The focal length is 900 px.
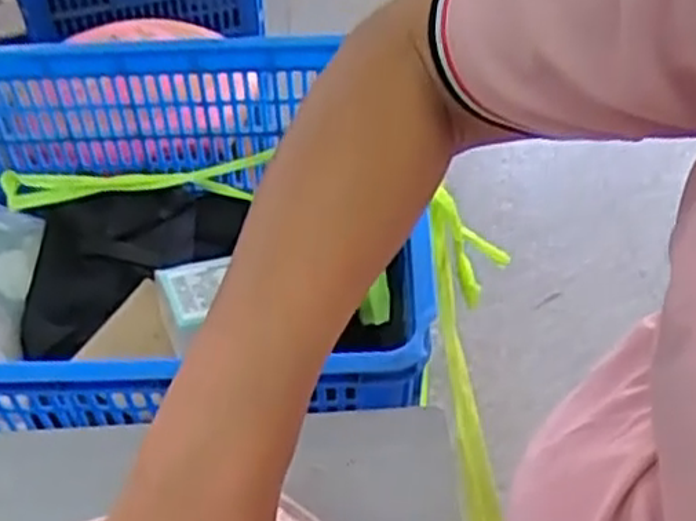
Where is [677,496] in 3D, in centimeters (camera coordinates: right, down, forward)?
(11.4, 8.2, 31.7)

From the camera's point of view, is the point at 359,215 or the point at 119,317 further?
the point at 119,317

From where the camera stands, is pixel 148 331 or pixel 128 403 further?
pixel 148 331

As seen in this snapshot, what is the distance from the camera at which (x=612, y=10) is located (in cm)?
29.2

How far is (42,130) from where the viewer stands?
0.99 meters

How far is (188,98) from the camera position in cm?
97.3

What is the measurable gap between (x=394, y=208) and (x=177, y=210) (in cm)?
66.9

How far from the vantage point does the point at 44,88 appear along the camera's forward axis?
0.95 m

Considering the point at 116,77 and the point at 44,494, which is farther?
the point at 116,77

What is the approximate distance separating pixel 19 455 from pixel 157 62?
1.507 feet

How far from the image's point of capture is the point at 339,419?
0.65 metres

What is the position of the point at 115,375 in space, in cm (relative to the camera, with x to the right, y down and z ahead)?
(-17.8, 8.8, 68.0)

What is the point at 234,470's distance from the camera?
0.954 ft

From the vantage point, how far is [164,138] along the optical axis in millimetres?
1011

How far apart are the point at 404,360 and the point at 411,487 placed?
9.5 cm

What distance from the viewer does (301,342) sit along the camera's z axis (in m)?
0.33

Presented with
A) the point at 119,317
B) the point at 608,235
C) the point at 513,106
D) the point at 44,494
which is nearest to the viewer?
the point at 513,106

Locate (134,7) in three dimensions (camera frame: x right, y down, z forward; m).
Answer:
(-0.333, -0.393, 1.401)

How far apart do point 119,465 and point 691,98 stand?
49.0 centimetres

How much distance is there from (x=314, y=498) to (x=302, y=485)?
1.2cm

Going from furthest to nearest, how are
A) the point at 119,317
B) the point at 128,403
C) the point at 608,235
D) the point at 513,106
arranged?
the point at 608,235 → the point at 119,317 → the point at 128,403 → the point at 513,106

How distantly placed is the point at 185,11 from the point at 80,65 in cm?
54.9

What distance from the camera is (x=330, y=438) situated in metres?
0.65
